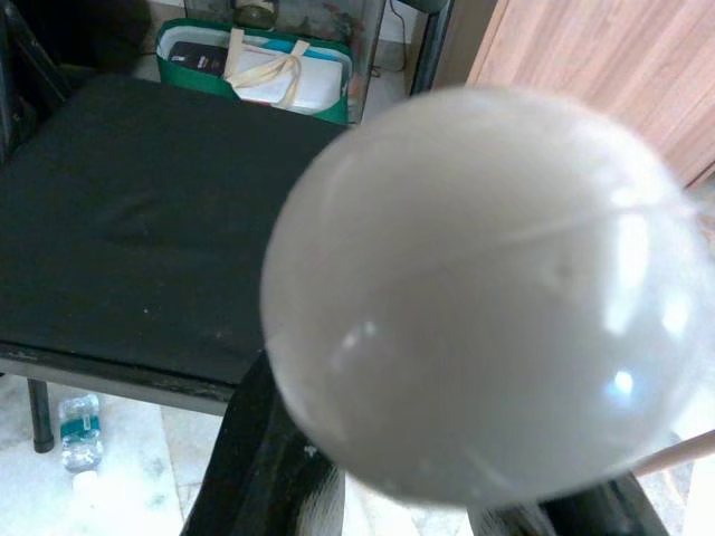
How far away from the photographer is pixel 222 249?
0.439 metres

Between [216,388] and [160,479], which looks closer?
[216,388]

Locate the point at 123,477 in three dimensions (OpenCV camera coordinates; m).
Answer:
(-0.365, 0.322, 0.687)

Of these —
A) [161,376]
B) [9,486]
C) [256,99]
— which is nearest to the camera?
[161,376]

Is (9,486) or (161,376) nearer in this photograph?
(161,376)

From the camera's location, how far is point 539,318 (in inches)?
2.67

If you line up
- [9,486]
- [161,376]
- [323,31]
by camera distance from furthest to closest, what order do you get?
[323,31] → [9,486] → [161,376]

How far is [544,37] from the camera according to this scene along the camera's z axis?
715 millimetres

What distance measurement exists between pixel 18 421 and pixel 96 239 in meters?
0.482

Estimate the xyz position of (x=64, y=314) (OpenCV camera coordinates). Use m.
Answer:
(-0.249, 0.040, 0.375)

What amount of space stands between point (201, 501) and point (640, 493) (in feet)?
0.204

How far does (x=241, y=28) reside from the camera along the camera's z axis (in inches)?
36.70

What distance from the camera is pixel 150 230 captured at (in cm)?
43.9

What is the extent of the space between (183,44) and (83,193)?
588 mm

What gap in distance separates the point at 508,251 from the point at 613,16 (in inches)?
31.82

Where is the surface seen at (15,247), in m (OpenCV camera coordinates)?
(-0.312, -0.017, 0.404)

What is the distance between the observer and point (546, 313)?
0.068 metres

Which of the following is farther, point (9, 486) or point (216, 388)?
point (9, 486)

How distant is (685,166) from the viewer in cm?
96.1

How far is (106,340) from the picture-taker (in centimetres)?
36.8

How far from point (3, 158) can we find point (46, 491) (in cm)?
49.2

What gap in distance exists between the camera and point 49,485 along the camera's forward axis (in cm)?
66.4

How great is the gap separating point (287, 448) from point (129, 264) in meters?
0.406
